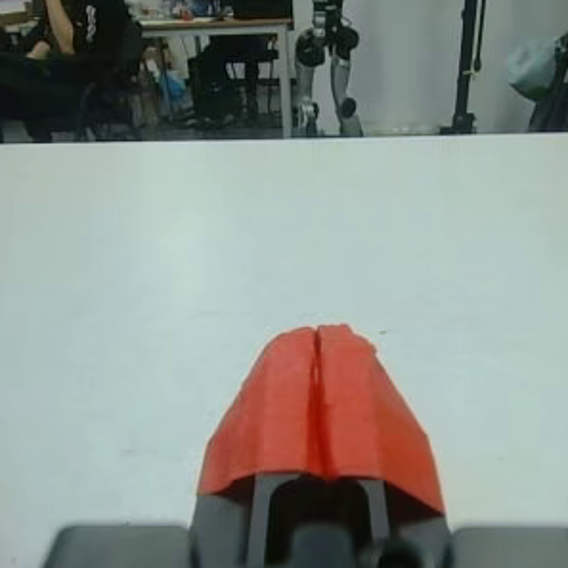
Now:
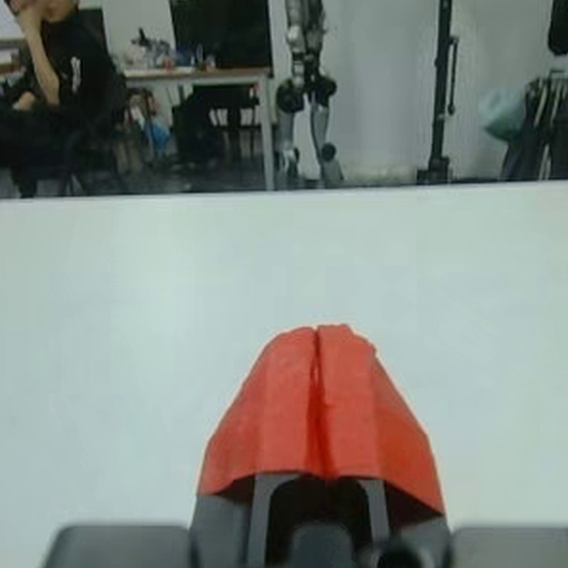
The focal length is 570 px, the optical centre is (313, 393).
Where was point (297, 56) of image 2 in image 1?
[318, 6]
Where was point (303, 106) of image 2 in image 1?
[323, 59]
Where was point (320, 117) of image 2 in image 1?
[340, 71]
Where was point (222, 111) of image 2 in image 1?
[239, 65]
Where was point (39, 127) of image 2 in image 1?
[53, 78]
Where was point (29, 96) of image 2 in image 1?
[43, 46]
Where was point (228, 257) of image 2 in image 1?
[249, 205]
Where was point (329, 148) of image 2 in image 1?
[350, 103]
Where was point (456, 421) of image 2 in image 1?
[481, 367]
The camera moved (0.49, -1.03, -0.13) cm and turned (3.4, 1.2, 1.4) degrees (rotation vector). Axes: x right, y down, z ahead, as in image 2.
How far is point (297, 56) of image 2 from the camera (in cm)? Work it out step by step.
Same point in image 1: (318, 6)
Lens distortion: small
Without the rotation = (318, 6) rotated by (-3.4, -1.2, -1.4) degrees = (297, 54)
Disparity in y = 54 − 56 = -2 px, too small to triangulate
Depth ≈ 220.1 cm
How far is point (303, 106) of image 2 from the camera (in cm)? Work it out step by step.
Same point in image 1: (323, 59)
Lens distortion: small
Without the rotation = (323, 59) rotated by (-3.4, -1.2, -1.4) degrees = (303, 103)
Disparity in y = 103 − 106 = -3 px, too small to triangulate
Depth ≈ 239.1 cm
